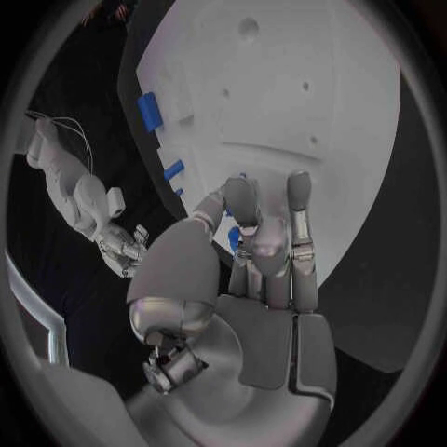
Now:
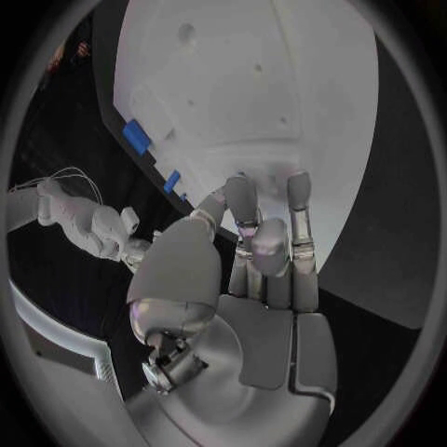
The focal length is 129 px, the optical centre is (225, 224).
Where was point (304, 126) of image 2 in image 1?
[328, 152]
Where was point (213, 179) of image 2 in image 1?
[219, 181]
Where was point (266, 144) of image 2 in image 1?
[288, 159]
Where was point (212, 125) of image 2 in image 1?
[239, 122]
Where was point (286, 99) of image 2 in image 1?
[320, 122]
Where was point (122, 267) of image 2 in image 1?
[94, 249]
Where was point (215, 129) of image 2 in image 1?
[240, 128]
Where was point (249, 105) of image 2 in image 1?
[284, 115]
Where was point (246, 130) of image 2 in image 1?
[273, 138]
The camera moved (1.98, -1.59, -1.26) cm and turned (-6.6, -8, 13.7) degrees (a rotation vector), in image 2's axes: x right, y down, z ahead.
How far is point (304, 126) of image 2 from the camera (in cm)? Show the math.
Match in image 1: (328, 152)
Lens distortion: too large to triangulate
Depth by eye ≈ 6.9 cm
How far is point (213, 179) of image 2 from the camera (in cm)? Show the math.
Match in image 1: (219, 181)
Lens distortion: too large to triangulate
Depth by eye ≈ 18.8 cm
